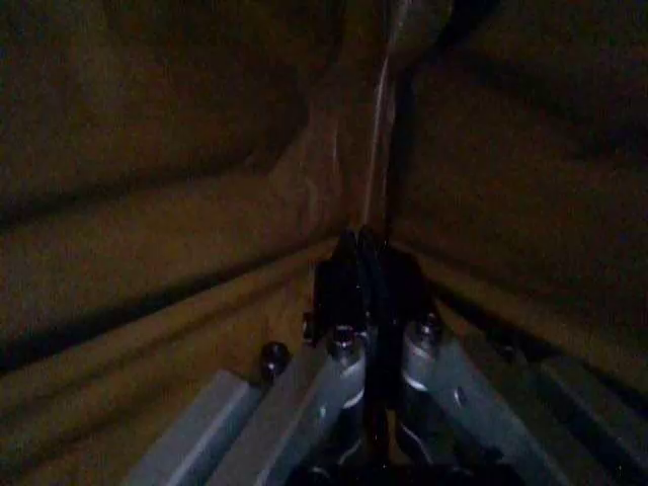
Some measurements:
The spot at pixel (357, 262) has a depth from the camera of 123 millimetres.
